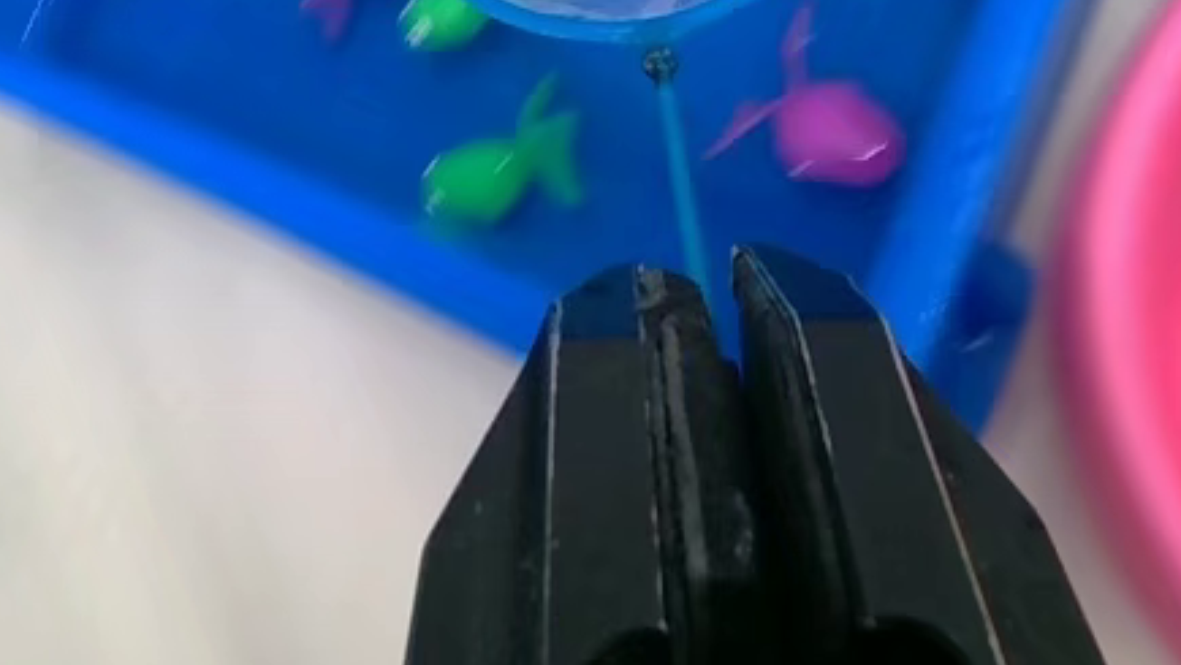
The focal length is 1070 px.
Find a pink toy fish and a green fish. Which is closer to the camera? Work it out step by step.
Pink toy fish: pixel (837, 137), depth ≈ 18.9 cm
Green fish: pixel (473, 183), depth ≈ 21.6 cm
Depths: 18.9 < 21.6
Answer: pink toy fish
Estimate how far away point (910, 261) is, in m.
0.139
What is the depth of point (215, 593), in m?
0.239
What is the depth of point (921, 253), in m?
0.138
